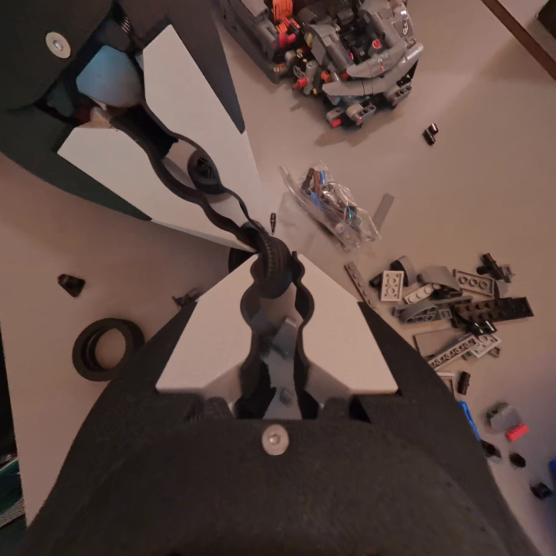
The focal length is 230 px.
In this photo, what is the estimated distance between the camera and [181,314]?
86 millimetres

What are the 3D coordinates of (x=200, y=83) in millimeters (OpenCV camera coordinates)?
(-31, -77, 92)

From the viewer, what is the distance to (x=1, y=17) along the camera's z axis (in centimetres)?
6.8

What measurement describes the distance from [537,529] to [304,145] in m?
0.336

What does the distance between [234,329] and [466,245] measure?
0.225m

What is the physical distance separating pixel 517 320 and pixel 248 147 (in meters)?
0.242

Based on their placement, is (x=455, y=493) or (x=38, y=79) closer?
(x=455, y=493)

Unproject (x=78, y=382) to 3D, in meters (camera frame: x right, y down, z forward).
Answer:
(-0.145, 0.076, 0.170)

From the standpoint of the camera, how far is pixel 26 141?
3.46 inches

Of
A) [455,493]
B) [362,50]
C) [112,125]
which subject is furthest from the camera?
[362,50]

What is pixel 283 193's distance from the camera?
215 millimetres

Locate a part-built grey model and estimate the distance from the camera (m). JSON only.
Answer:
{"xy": [346, 60], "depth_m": 0.197}

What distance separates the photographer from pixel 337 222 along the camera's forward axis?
191mm

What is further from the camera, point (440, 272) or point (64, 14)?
point (440, 272)

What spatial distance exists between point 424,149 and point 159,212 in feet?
0.825

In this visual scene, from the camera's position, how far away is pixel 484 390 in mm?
175

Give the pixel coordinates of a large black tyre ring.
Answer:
[103, 349]

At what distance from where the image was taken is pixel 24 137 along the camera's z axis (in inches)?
3.42

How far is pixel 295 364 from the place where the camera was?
0.080 metres
